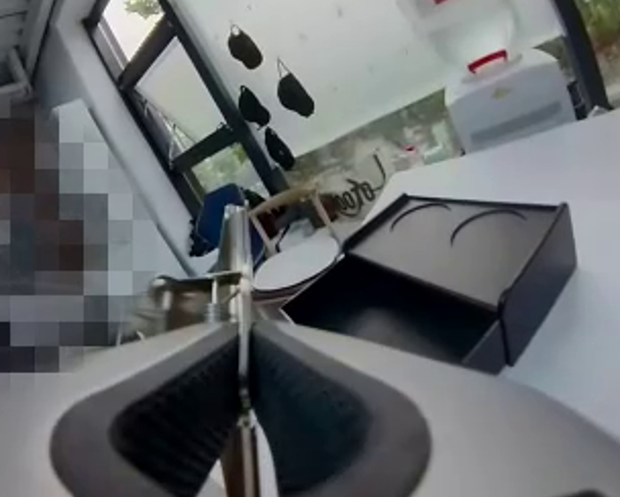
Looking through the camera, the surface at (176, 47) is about 1.61 meters away.
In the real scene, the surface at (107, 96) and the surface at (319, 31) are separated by 1.76 meters, point to point.
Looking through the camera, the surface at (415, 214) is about 0.43 meters away.
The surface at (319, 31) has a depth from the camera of 1.25 meters.
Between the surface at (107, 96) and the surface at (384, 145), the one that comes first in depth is the surface at (384, 145).
